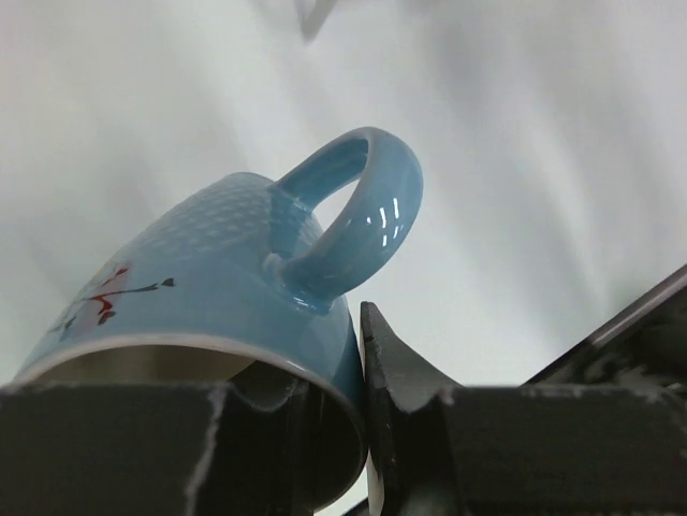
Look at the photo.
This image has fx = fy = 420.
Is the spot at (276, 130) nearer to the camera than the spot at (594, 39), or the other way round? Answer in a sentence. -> It's the spot at (276, 130).
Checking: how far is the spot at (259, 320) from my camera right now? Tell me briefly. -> Estimated at 0.08 m.
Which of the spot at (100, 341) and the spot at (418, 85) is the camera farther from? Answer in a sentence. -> The spot at (418, 85) lies farther out.
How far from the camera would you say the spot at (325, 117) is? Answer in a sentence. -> The camera is 0.33 m from the spot at (325, 117).
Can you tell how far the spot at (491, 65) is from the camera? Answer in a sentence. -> I'd say 0.37 m.
